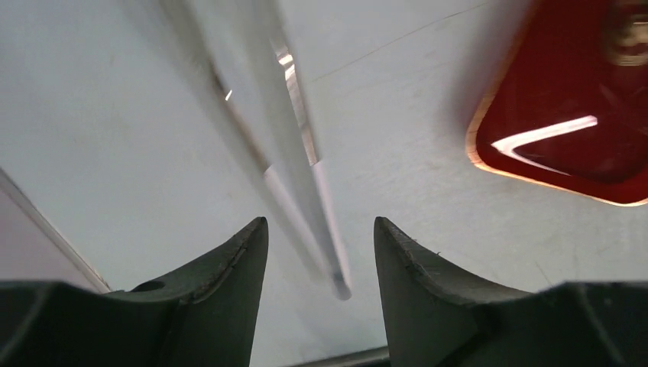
Ignoring sideways offset, the red tray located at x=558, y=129 is ahead of the fingertips along the approach axis by 106 mm.
From the hand's current position, the red tray is to the right.
